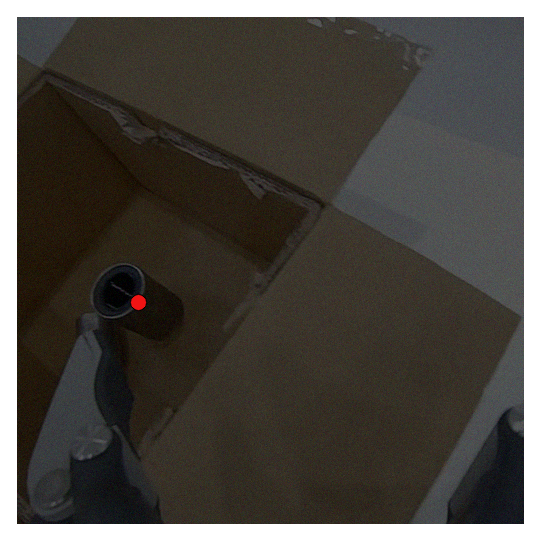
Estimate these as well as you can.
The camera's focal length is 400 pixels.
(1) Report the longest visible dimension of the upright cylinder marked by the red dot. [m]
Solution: About 0.081 m
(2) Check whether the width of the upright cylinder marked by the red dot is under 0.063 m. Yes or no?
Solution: Yes
